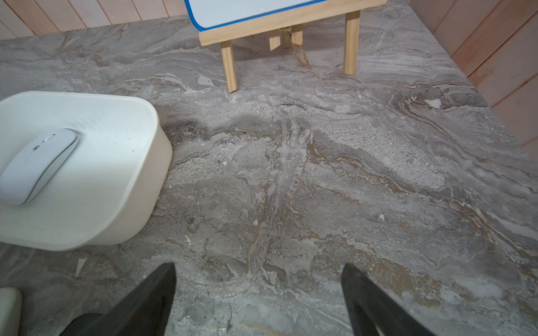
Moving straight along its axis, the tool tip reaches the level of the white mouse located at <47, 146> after 18.1 cm.
